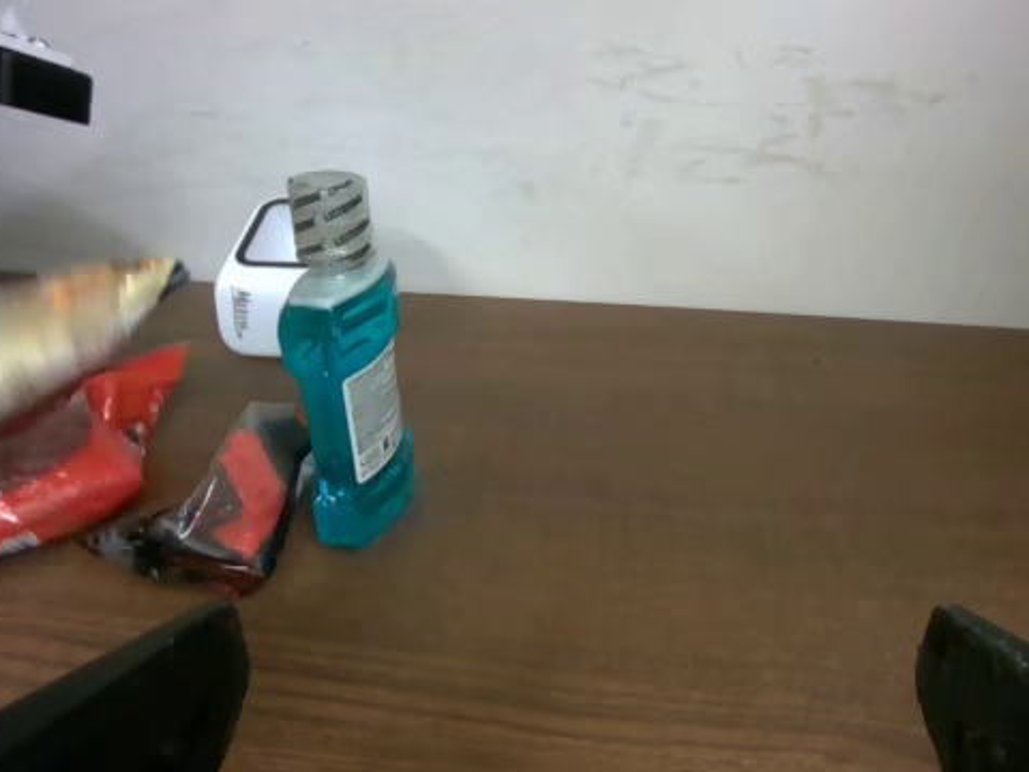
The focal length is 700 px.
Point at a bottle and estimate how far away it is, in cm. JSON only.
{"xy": [339, 318], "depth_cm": 28.7}
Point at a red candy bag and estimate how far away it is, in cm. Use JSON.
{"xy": [50, 479], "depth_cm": 32.2}
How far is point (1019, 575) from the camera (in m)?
0.348
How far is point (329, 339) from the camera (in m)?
0.288
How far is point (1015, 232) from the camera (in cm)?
57.5
